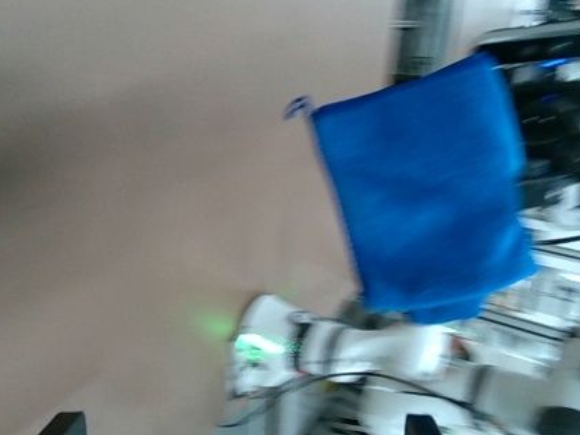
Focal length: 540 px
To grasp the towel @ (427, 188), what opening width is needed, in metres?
0.091
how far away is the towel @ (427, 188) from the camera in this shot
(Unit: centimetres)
27.0
